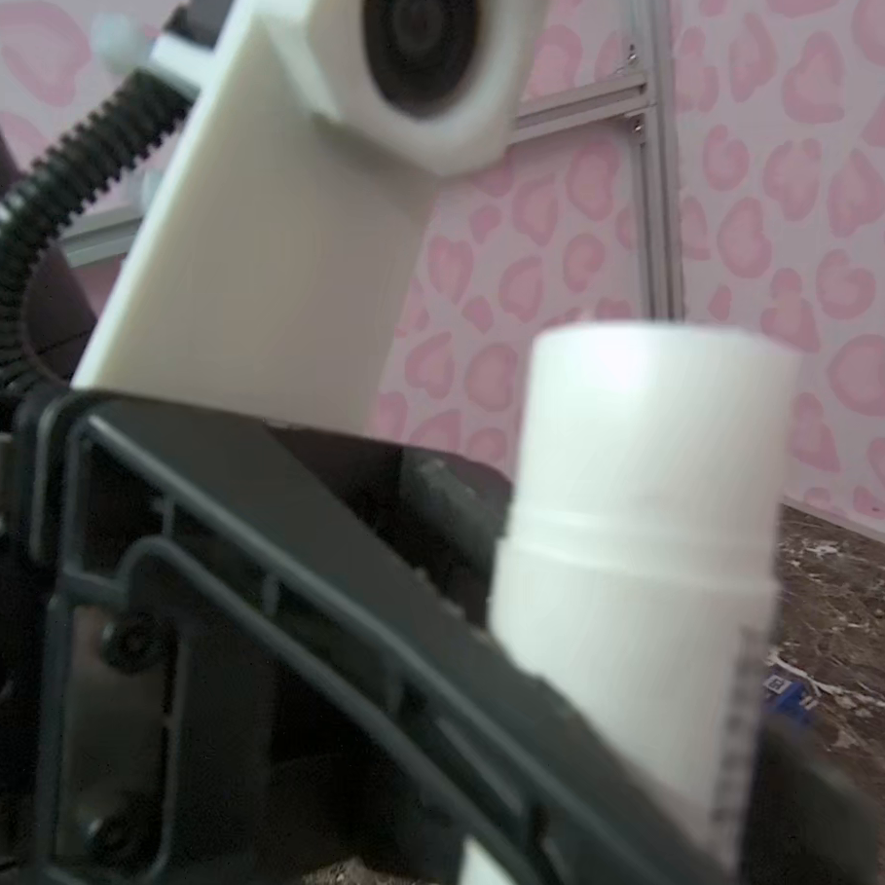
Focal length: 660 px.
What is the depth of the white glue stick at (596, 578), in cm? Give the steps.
True size ≈ 2.3 cm
Opposite edges: (496, 563), (776, 606)
Apparent size = sqrt((776 - 496)^2 + (606 - 563)^2) = 283 px
Depth = focal length * true size / apparent size = 660 * 2.3 / 283 = 5.4 cm
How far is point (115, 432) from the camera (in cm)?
6.7
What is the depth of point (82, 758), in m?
0.073
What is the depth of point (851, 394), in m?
0.630
